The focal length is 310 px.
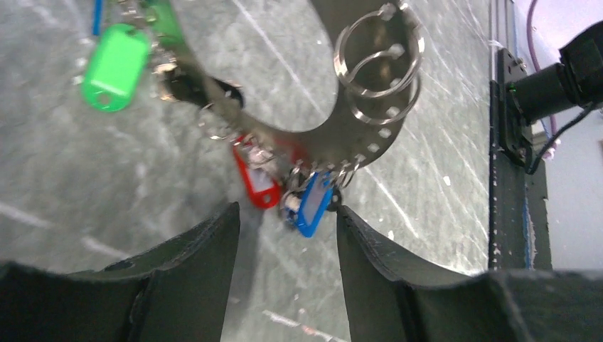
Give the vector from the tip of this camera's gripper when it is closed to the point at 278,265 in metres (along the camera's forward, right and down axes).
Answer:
(0.038, -0.008, 0.039)

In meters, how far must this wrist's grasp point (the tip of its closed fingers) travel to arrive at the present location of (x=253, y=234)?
0.04

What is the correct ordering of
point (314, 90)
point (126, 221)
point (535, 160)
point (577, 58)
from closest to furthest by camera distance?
1. point (126, 221)
2. point (314, 90)
3. point (577, 58)
4. point (535, 160)

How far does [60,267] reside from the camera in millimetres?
133

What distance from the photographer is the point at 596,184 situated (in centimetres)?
55.6

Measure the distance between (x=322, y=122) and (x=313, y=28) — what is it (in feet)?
0.29

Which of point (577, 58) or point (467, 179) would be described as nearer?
point (467, 179)

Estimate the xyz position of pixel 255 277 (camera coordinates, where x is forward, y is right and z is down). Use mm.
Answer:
(177, -26, 60)

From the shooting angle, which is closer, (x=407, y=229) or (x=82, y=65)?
(x=82, y=65)

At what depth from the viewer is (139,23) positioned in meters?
0.17

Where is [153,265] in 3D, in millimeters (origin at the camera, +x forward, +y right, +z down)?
(75, -36, 23)

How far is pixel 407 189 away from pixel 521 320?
0.818ft

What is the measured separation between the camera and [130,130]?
163 millimetres

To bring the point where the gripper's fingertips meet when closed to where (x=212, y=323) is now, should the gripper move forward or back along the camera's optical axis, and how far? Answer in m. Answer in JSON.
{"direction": "back", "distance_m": 0.047}

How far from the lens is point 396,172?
0.881 feet

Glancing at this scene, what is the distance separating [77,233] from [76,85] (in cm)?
7.6

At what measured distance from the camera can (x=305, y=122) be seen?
0.752ft

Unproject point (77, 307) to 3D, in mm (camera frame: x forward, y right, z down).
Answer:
(45, -33, 20)

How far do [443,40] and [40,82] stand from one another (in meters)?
0.41

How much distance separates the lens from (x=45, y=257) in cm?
13.1

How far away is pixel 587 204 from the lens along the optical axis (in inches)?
19.63

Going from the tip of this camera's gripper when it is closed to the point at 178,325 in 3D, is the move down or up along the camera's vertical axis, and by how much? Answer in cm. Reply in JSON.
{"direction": "down", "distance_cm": 2.0}

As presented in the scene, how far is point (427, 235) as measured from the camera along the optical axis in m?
0.27

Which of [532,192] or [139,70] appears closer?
[139,70]

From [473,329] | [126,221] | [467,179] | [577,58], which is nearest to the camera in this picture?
[473,329]

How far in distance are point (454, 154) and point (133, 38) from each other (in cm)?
30.8
